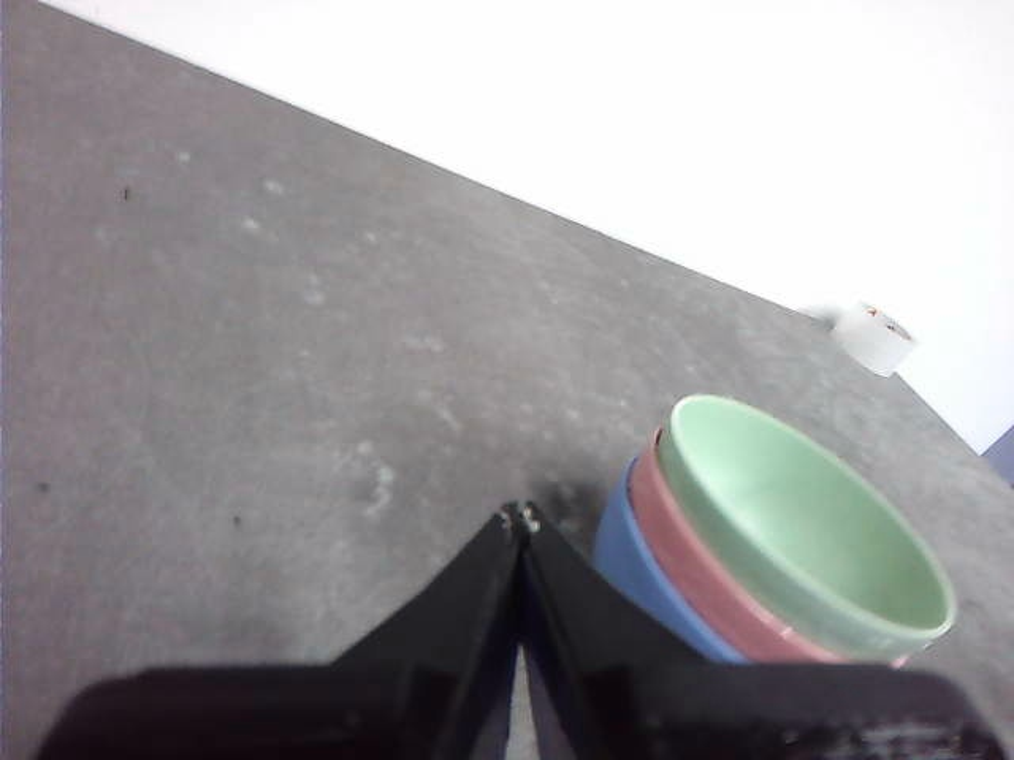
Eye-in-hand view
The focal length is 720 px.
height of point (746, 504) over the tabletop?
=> Approximately 65 mm
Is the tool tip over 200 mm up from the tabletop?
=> No
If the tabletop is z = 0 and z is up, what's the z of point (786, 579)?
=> Approximately 118 mm
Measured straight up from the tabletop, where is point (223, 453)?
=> Approximately 0 mm
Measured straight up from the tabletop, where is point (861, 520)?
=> Approximately 101 mm
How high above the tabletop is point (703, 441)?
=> Approximately 91 mm
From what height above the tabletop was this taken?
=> Approximately 256 mm
